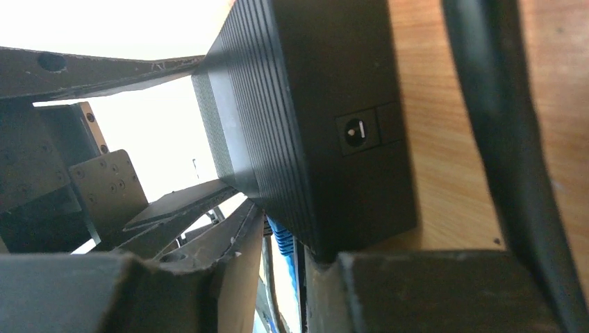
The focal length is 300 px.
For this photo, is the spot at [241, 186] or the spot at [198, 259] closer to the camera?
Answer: spot at [198, 259]
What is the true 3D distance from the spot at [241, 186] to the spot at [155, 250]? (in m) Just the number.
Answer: 0.056
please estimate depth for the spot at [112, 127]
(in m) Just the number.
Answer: 0.644
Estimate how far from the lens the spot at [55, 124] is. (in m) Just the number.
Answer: 0.163
